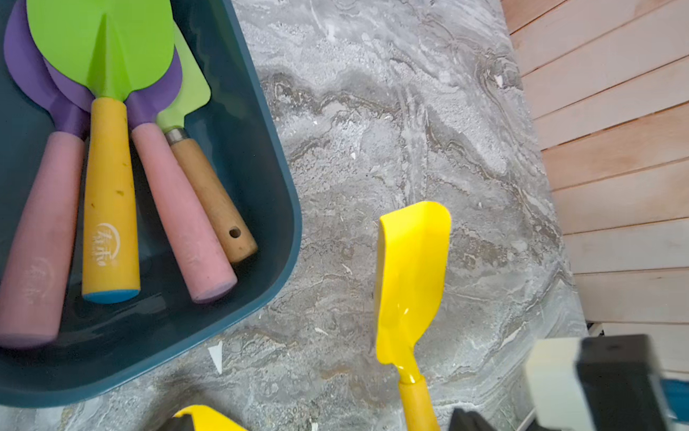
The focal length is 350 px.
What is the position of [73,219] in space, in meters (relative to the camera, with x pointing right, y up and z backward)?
(-0.139, -0.002, -0.173)

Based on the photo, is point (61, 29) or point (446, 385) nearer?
point (61, 29)

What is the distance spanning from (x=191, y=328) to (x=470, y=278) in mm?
319

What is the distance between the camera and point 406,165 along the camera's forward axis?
0.370m

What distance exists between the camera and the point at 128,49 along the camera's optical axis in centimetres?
20.1

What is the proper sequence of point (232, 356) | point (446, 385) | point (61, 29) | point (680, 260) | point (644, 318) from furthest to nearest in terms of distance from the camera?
point (644, 318)
point (680, 260)
point (446, 385)
point (232, 356)
point (61, 29)

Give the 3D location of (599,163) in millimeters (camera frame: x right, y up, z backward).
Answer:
(383, 73, -563)

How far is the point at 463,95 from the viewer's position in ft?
1.498

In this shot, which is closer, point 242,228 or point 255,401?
point 242,228

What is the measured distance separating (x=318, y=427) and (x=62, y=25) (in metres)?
0.290

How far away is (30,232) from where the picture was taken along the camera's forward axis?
0.157 metres

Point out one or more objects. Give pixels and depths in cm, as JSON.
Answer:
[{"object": "yellow handle", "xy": [111, 208], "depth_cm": 17.2}]

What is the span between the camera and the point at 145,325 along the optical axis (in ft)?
0.646

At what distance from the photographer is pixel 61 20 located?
0.183m

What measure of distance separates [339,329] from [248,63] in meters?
0.196

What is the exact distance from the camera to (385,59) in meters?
0.377

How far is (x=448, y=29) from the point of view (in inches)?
18.15

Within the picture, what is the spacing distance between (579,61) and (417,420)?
0.563 metres
